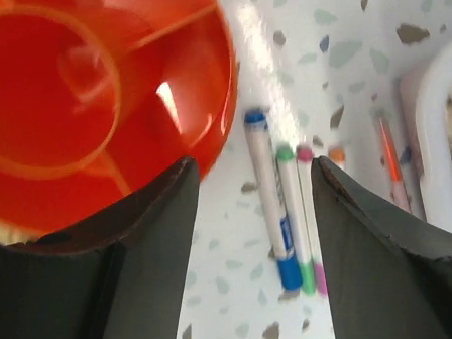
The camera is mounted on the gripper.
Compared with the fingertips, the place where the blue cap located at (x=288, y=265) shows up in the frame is lower.
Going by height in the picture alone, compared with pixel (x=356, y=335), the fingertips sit higher.
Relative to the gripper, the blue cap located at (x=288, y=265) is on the right.
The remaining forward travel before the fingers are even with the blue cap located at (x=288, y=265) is 0.022 m.
